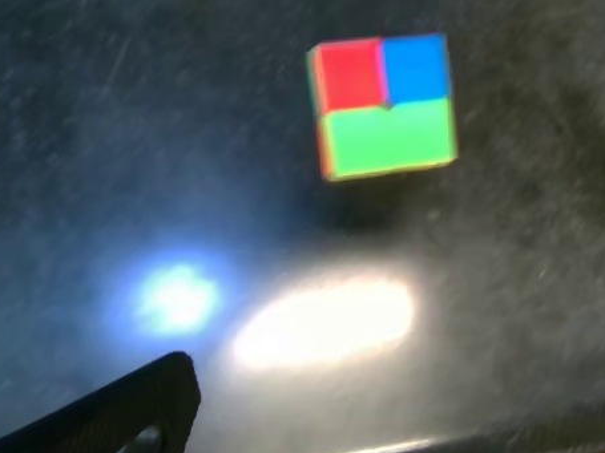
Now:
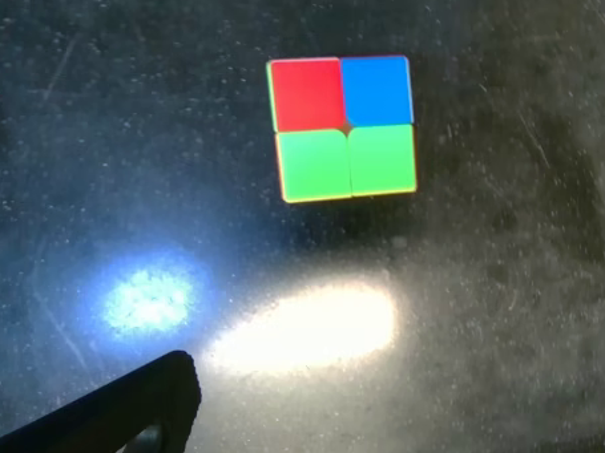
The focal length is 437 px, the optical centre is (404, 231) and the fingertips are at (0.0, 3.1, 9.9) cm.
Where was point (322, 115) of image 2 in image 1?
[366, 93]
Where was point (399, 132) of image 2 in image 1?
[437, 106]
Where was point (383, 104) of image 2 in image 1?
[422, 80]
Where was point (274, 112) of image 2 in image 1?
[321, 94]
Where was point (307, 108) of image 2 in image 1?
[353, 87]
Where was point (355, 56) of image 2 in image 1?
[396, 36]
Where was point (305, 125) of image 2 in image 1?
[351, 104]
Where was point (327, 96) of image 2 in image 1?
[370, 75]
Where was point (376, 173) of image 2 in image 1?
[415, 146]
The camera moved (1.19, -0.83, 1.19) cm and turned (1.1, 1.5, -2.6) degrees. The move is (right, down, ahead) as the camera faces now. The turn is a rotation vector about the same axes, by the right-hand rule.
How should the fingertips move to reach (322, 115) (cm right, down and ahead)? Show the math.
Match in image 1: (366, 93)
Lens distortion: small
With the camera's turn undone = (366, 93) rotated by (-1.1, -1.5, 2.6) degrees = (361, 100)
Parallax in x = 361 − 322 = 39 px
Pixels from centre = 361 − 404 = -43 px
Depth = (focal length × move right − pixels from centre × move ahead) / parallax = (437 × 1.19 − (-43) × 1.19) / 39 = (520.03 − (-51.17)) / 39 = 571.2 / 39 = 14.6 cm
Right of the camera = (x − centre x) × depth / focal length = (322 − 404) × 14.6 / 437 = -2.7 cm
Down from the camera = (y − centre y) × depth / focal length = (115 − 231) × 14.6 / 437 = -3.9 cm
Offset = (right, down, depth) − fingertips = (-2.7, -3.9, 14.6) − (0.0, 3.1, 9.9) = (-2.7, -7.0, 4.7) cm
Would the fingertips close on that exact spot? no
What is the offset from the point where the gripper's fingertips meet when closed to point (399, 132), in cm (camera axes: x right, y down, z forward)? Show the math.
Match in image 1: (437, 106)
Lens distortion: small
With the camera's turn undone = (437, 106) rotated by (-1.1, -1.5, 2.6) degrees = (431, 117)
Parallax in x = 431 − 399 = 32 px
Pixels from centre = 431 − 404 = 27 px
Depth = (focal length × move right − pixels from centre × move ahead) / parallax = (437 × 1.19 − 27 × 1.19) / 32 = (520.03 − 32.13) / 32 = 487.9 / 32 = 15.2 cm
Right of the camera = (x − centre x) × depth / focal length = (399 − 404) × 15.2 / 437 = -0.2 cm
Down from the camera = (y − centre y) × depth / focal length = (132 − 231) × 15.2 / 437 = -3.4 cm
Offset = (right, down, depth) − fingertips = (-0.2, -3.4, 15.2) − (0.0, 3.1, 9.9) = (-0.2, -6.5, 5.3) cm
Would the fingertips close on that exact spot? no
